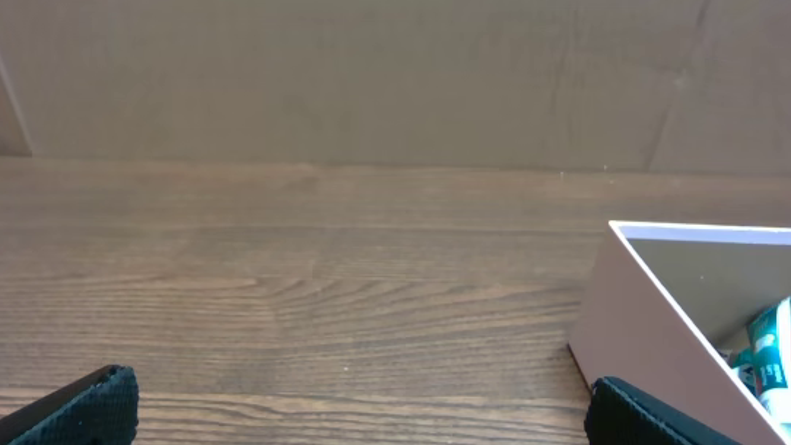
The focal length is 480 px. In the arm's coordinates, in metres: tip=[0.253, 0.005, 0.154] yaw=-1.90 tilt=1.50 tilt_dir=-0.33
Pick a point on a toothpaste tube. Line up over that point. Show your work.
Toothpaste tube: pixel (782, 381)
Where the gripper would land: below the image
Error right in the image: about 0.207 m
Error up in the image: about 0.094 m
Image right, in the arm's axes = (cos(yaw), sin(yaw)) = (cos(-1.90), sin(-1.90)) = (-0.323, -0.946)
Image up, in the arm's axes = (-sin(yaw), cos(yaw)) = (0.946, -0.323)
Move = error right * image right + error up * image up = 0.207 * (-0.323, -0.946) + 0.094 * (0.946, -0.323) = (0.022, -0.226) m
Target = tip + move = (0.253, 0.005) + (0.022, -0.226) = (0.275, -0.221) m
Length of the move = sqrt(0.022^2 + (-0.226)^2) = 0.227 m
Lined up before the move (within 0.02 m)? 0.227 >= 0.02, so no
